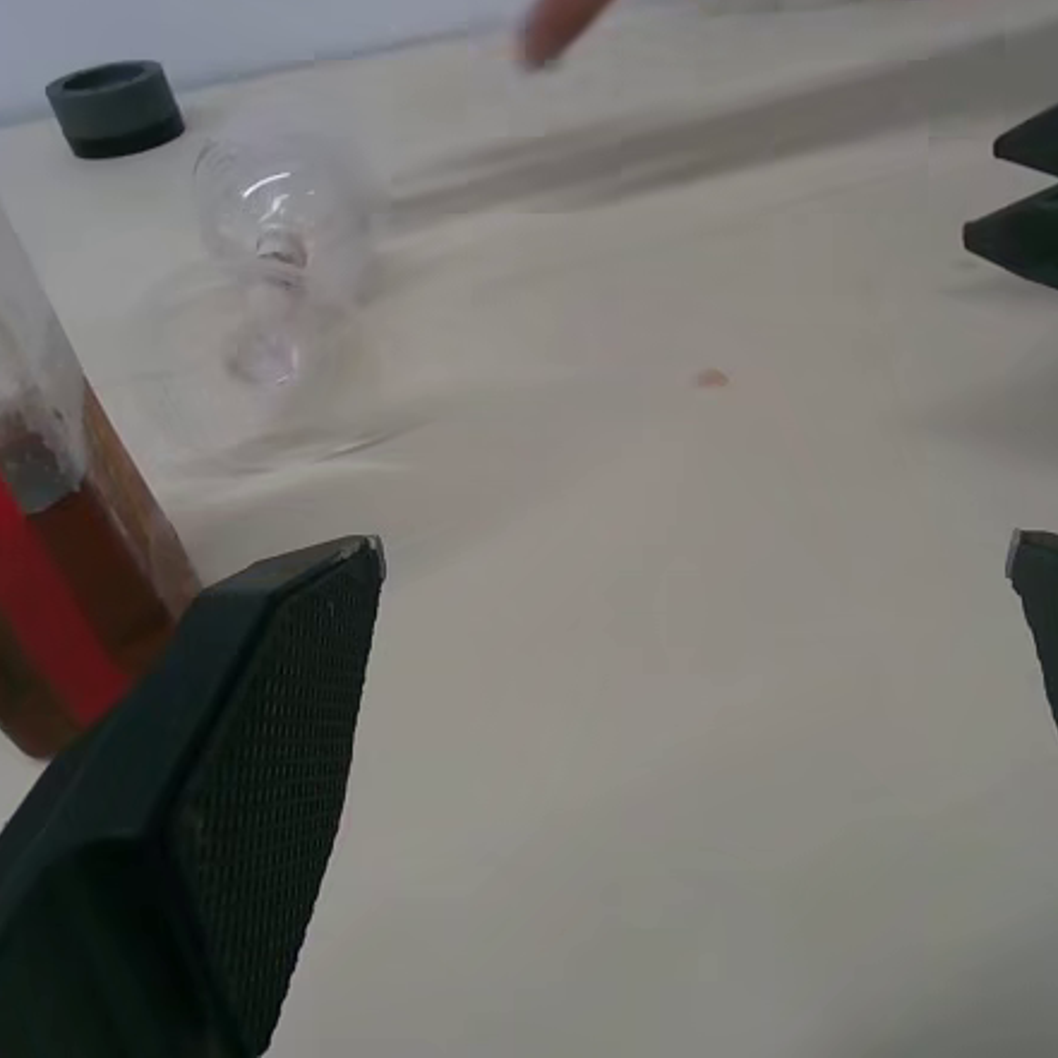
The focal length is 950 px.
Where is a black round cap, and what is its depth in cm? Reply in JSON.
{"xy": [118, 109], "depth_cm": 51.5}
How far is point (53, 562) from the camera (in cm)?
18.2
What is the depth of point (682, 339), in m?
0.316
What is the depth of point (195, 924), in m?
0.060
